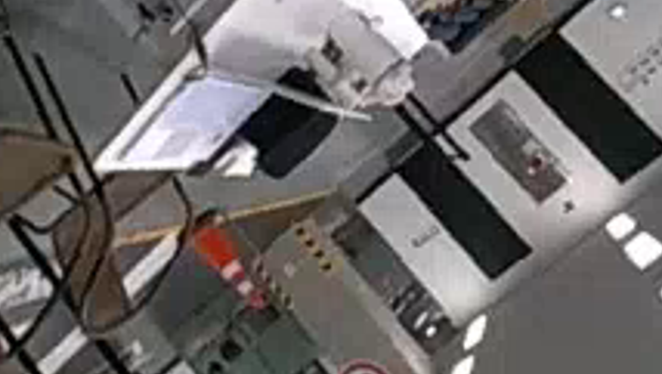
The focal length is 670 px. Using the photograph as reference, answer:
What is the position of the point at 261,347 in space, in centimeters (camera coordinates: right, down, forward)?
(-117.0, 267.0, 1088.9)

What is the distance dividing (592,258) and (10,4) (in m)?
7.993

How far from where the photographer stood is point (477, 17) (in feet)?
18.286

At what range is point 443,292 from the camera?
10.405m

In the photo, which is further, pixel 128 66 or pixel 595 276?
pixel 595 276

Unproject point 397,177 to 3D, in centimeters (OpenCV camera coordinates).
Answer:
(99.5, -12.9, 1064.6)

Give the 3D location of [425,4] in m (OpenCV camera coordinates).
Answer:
(0.603, -1.199, 4.601)

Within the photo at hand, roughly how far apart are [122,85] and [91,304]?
34.25 inches

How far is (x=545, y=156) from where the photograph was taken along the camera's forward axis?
396.57 inches

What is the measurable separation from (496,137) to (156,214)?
6594mm

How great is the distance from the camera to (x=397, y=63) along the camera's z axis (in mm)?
1448

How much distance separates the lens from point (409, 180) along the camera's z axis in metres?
10.607

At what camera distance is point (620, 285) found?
261.61 inches

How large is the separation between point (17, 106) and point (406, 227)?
879.4cm

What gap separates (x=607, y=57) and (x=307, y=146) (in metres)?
9.227

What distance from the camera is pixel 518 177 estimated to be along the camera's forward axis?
10174 mm

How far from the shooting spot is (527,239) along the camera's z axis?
33.161ft

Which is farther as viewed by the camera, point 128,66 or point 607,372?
point 607,372

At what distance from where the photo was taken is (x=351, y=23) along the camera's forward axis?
1.457m

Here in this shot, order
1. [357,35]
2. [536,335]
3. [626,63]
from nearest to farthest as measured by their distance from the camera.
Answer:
[357,35]
[536,335]
[626,63]

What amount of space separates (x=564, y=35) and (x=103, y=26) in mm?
8908

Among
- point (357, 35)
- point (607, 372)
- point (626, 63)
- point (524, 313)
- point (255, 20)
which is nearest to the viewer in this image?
point (255, 20)

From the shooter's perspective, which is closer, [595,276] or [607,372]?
[607,372]
